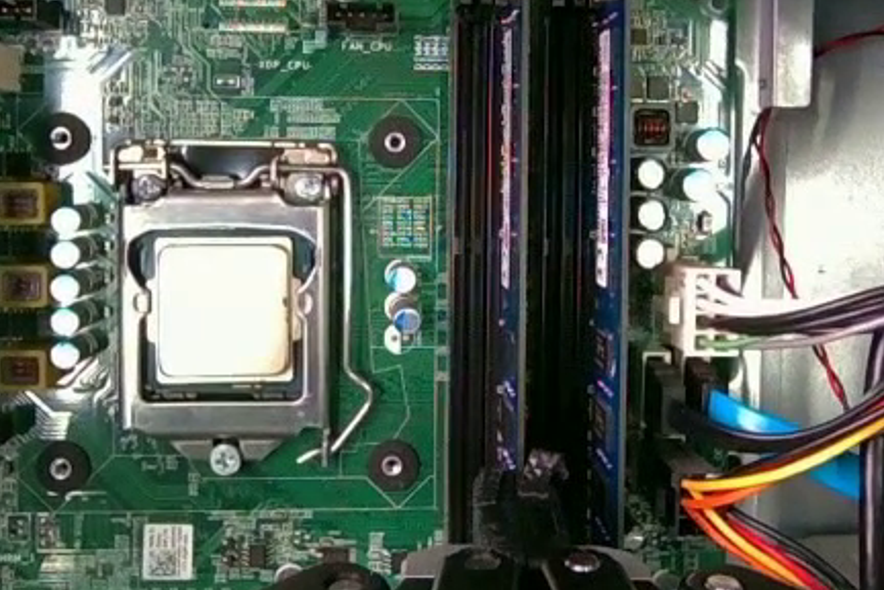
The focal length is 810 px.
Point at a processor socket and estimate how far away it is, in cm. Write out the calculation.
Location: (224, 310)
Opposite edges: (219, 238), (219, 382)
Size in pixels = 382 - 238 = 144 px
Real size ≈ 3.2 cm
Depth = focal length * real size / size in pixels = 810 * 3.2 / 144 = 18.0 cm
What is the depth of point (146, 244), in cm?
18.0
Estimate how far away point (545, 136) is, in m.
0.185
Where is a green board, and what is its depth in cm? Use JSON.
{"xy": [224, 15], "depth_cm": 18.5}
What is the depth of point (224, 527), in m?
0.187
